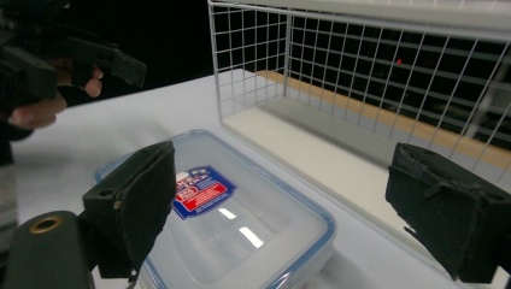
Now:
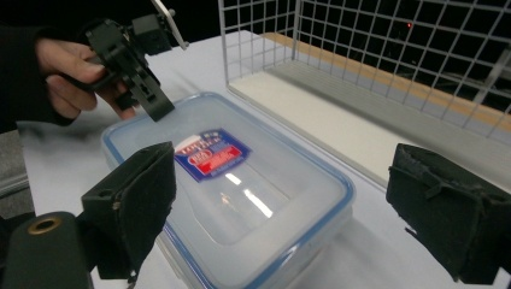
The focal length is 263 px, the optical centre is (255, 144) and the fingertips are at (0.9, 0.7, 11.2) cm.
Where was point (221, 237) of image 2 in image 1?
[202, 276]
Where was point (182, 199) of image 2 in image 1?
[166, 236]
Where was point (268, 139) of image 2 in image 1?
[254, 175]
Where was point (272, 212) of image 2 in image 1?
[257, 247]
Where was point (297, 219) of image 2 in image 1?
[280, 254]
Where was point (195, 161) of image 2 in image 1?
[182, 198]
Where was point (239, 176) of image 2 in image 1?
[225, 211]
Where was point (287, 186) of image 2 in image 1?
[272, 220]
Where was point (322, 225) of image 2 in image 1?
[304, 260]
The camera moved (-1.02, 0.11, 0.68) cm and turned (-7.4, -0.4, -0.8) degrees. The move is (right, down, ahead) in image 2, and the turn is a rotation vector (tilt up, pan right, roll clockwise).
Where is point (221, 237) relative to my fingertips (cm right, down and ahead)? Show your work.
Same point in image 1: (202, 276)
Lens distortion: small
Corrected for the turn = (202, 276) rotated by (7.4, 0.4, 0.8) degrees = (205, 235)
Shift in x = 205 - 221 = -16 px
Pixels from centre = 205 - 255 = -50 px
Depth = (focal length · move right - pixels from centre · move ahead) / shift = (263 · (-1.02) - (-50) · 0.68) / (-16) = (-268.26 - (-34)) / (-16) = -234.26 / (-16) = 14.6 cm
Right of the camera = (x - centre x) · depth / focal length = (221 - 255) · 14.6 / 263 = -1.9 cm
Down from the camera = (y - centre y) · depth / focal length = (237 - 144) · 14.6 / 263 = 5.2 cm
Offset = (right, down, depth) - fingertips = (-1.9, 5.2, 14.6) - (0.9, 0.7, 11.2) = (-2.8, 4.5, 3.4) cm
Would closing now pinch that exact spot? no
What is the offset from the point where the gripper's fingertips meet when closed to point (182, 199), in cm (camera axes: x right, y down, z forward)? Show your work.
Same point in image 1: (166, 236)
Lens distortion: small
Corrected for the turn = (166, 236) rotated by (7.4, 0.4, 0.8) degrees = (170, 198)
Shift in x = 170 - 182 = -12 px
Pixels from centre = 170 - 255 = -85 px
Depth = (focal length · move right - pixels from centre · move ahead) / shift = (263 · (-1.02) - (-85) · 0.68) / (-12) = (-268.26 - (-57.8)) / (-12) = -210.46 / (-12) = 17.5 cm
Right of the camera = (x - centre x) · depth / focal length = (182 - 255) · 17.5 / 263 = -4.9 cm
Down from the camera = (y - centre y) · depth / focal length = (199 - 144) · 17.5 / 263 = 3.7 cm
Offset = (right, down, depth) - fingertips = (-4.9, 3.7, 17.5) - (0.9, 0.7, 11.2) = (-5.8, 3.0, 6.3) cm
Would closing now pinch that exact spot? no
